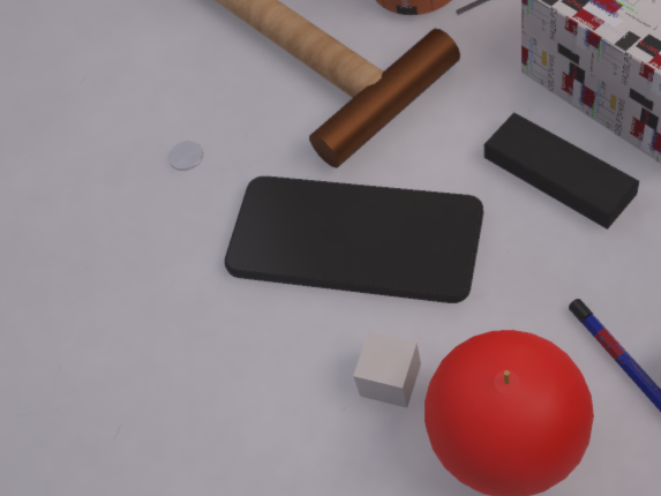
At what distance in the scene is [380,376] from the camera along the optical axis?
0.524m

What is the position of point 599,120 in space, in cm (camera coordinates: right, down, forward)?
(16.4, -7.8, 61.5)

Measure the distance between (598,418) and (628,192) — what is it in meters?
0.134

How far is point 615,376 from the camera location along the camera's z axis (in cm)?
53.2

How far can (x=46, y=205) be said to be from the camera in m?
0.654

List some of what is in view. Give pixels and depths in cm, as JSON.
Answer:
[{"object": "cube", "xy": [388, 369], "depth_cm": 52.6}, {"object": "phone", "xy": [357, 238], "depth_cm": 59.3}, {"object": "block", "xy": [561, 170], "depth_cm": 58.6}]

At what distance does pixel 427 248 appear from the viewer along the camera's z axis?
58.2 cm

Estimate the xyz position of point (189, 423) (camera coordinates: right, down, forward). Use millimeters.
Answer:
(-78, 97, 557)

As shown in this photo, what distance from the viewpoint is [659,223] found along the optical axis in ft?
1.890

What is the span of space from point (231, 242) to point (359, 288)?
0.085m

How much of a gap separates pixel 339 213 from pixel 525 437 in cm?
20.3

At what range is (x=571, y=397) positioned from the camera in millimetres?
462

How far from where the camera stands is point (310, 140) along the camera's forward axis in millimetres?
628

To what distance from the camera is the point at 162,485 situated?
21.31 inches
